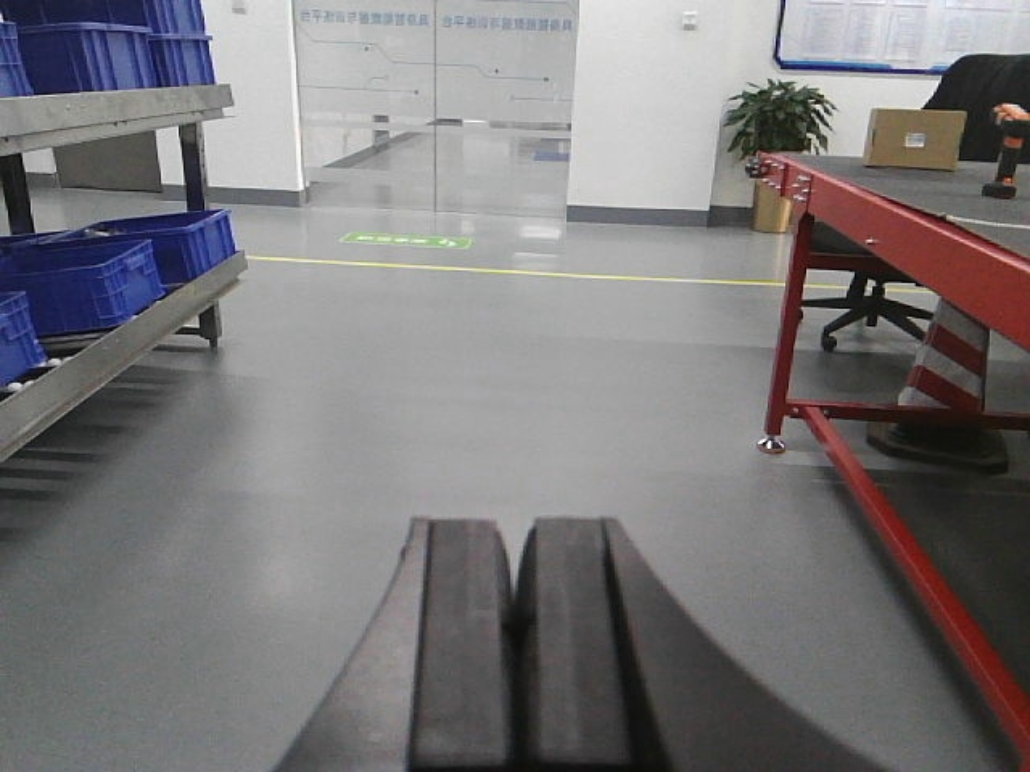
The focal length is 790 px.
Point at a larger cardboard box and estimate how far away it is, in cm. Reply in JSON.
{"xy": [906, 137], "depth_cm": 218.0}
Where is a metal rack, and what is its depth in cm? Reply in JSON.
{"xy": [58, 119], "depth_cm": 162.9}
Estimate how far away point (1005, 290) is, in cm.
113.7
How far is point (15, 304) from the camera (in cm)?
166.7
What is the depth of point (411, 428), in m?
2.292
